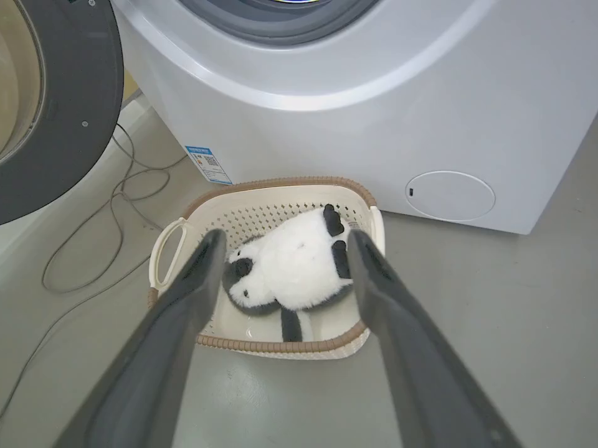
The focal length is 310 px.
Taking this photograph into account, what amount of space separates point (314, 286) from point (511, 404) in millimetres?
269

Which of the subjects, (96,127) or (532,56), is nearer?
(532,56)

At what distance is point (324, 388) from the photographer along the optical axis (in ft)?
1.40

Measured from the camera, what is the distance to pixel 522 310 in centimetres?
42.3

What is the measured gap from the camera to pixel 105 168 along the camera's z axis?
95.3cm

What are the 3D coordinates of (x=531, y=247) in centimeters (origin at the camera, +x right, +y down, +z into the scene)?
(34.5, 3.5, 46.8)

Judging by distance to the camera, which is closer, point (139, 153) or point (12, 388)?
point (12, 388)

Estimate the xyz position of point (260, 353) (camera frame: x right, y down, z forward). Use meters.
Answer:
(-0.045, 0.150, 0.355)

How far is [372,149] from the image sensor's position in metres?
0.42

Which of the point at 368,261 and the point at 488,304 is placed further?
the point at 488,304

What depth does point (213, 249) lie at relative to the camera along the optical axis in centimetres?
9.6

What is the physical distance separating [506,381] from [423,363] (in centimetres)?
42.0

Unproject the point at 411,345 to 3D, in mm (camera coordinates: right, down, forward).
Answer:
(26, 28, 71)

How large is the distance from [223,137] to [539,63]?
1.422 feet

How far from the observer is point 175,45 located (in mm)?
422

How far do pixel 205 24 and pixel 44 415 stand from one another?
27.39 inches

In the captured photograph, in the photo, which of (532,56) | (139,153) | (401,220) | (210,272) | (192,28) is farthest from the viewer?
(139,153)

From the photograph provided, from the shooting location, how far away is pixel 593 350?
0.38 metres

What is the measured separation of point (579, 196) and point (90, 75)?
74.4cm

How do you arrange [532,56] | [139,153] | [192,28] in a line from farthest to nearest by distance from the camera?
[139,153] > [192,28] > [532,56]

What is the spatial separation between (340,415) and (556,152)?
399mm

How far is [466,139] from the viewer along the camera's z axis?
0.36 m

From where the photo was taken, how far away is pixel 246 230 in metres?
0.55
